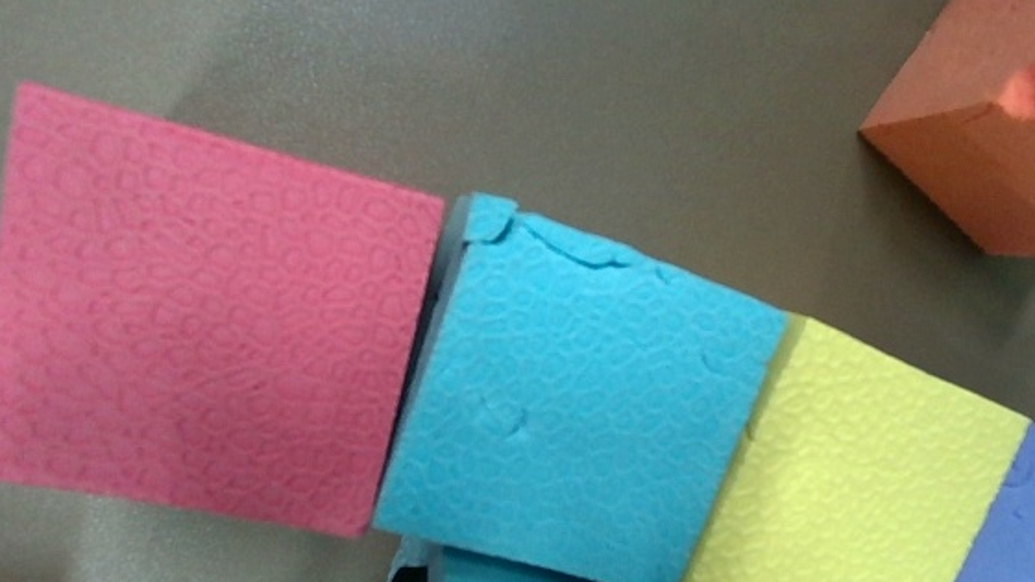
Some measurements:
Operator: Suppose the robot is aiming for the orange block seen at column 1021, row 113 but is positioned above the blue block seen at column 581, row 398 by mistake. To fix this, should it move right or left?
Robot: Right
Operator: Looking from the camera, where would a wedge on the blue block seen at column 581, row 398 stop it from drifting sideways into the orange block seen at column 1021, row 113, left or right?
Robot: Right
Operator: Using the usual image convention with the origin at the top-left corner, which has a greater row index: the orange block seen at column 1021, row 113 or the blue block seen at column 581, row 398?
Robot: The blue block
